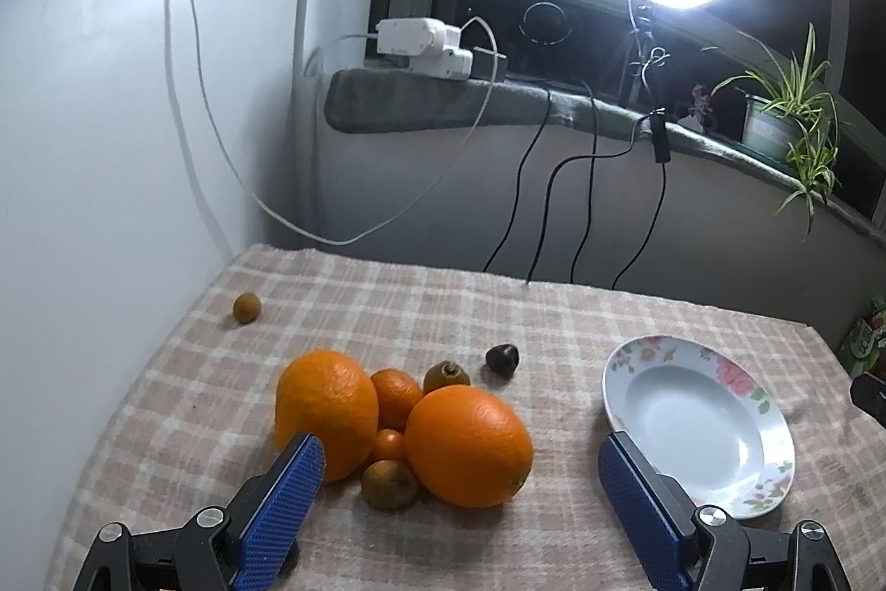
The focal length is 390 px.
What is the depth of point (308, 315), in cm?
32.8
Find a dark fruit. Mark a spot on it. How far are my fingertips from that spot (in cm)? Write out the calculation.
Where the fingertips would meet: pixel (461, 432), depth ≈ 13.1 cm
Dark fruit: pixel (445, 373), depth ≈ 26.0 cm
Forward = object depth - fingertip depth = 26.0 - 13.1 = 12.9 cm
Right of the fingertips ≈ -1.1 cm
Down from the fingertips ≈ -0.6 cm
Straight-line distance = √(forward² + right² + down²) = √(12.9² + (-1.1)² + (-0.6)²) = 13.0 cm
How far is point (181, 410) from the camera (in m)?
0.224
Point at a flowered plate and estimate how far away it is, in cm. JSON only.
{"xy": [703, 422], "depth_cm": 27.0}
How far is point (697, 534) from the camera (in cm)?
6.2
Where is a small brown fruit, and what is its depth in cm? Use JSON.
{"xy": [389, 485], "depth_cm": 19.2}
